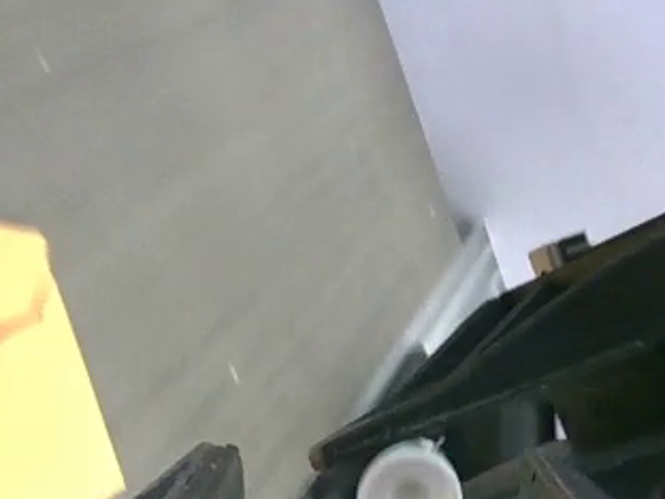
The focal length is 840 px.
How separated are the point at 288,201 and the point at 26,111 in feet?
0.659

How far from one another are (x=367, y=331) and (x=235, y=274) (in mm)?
151

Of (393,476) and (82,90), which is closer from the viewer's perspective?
(393,476)

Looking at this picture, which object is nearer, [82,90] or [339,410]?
[82,90]

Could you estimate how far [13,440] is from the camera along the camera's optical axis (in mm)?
365

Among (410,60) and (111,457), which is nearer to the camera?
(111,457)

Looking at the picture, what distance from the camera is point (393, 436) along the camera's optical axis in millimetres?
196

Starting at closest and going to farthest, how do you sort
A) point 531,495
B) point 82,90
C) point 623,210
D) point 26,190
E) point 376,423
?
point 531,495
point 376,423
point 26,190
point 82,90
point 623,210

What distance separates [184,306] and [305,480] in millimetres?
148

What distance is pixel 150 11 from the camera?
49.1cm

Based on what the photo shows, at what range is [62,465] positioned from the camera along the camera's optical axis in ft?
1.255

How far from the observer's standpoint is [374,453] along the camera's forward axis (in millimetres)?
202

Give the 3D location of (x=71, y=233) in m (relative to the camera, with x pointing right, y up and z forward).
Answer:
(-0.125, 0.007, 0.416)

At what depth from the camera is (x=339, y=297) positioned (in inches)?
23.85

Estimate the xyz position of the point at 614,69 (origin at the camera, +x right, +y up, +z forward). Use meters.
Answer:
(0.240, 0.152, 0.715)

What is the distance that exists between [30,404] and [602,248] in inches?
10.90

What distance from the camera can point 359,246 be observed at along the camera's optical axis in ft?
2.104

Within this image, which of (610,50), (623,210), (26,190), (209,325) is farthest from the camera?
(623,210)

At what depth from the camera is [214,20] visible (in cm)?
54.0

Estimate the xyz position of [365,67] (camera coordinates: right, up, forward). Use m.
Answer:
(0.028, 0.144, 0.694)

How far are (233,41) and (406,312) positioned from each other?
0.258m

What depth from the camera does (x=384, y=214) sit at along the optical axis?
682 mm
